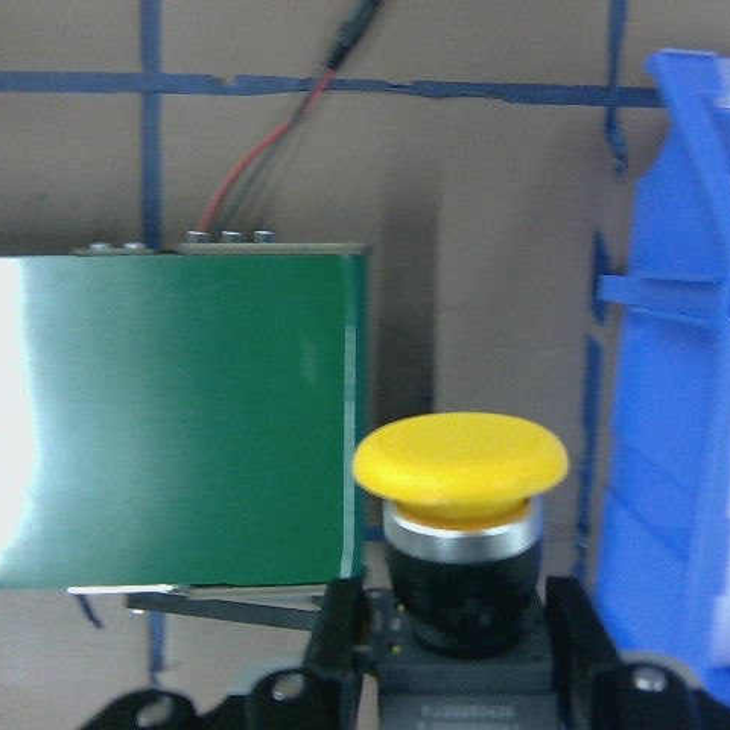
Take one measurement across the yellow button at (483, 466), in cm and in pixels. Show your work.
Real size ≈ 4.0 cm
Opposite edges: (355, 474), (566, 462)
Size in the image = √((566 - 355)² + (474 - 462)²) = 211 px
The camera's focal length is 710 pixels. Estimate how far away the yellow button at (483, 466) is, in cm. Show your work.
Distance from the camera = focal length · real size / size in the image = 710 · 4.0 / 211 = 13.5 cm
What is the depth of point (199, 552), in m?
0.32
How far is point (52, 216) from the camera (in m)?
0.36
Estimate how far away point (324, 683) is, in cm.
11.2
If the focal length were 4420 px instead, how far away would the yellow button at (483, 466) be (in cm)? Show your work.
Distance from the camera = focal length · real size / size in the image = 4420 · 4.0 / 211 = 83.8 cm
